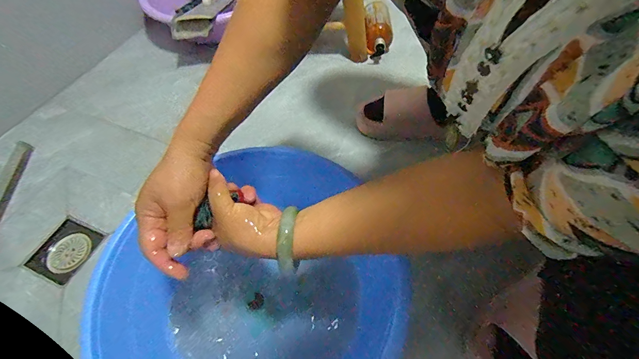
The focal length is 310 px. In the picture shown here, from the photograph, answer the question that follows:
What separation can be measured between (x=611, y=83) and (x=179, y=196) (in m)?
0.328

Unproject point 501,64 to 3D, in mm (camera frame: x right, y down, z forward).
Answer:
(110, -70, 185)

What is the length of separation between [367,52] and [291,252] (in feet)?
2.193

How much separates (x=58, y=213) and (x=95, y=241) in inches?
3.89

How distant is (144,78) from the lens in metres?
0.799

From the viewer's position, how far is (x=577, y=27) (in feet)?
0.470

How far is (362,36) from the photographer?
0.792 metres

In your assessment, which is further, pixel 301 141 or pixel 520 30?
pixel 301 141

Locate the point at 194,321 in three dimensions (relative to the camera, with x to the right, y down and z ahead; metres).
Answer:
(-0.181, 0.206, 0.446)

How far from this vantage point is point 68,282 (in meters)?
0.521

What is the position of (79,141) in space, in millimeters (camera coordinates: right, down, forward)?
(-536, -86, 685)

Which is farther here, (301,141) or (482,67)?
(301,141)

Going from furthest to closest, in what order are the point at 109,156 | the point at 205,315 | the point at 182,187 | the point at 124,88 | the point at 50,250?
the point at 124,88, the point at 109,156, the point at 50,250, the point at 205,315, the point at 182,187

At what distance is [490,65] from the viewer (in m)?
0.192

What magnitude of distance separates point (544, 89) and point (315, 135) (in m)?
0.530

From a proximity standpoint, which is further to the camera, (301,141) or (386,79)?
(386,79)

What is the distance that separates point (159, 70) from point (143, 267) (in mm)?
599

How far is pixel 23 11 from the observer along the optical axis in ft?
2.462

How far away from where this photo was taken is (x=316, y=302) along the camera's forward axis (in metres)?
0.471

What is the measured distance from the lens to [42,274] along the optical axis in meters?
0.525

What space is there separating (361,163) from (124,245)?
0.416 meters

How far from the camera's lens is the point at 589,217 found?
0.154 m

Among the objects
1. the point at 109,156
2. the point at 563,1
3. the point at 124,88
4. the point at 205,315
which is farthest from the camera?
the point at 124,88
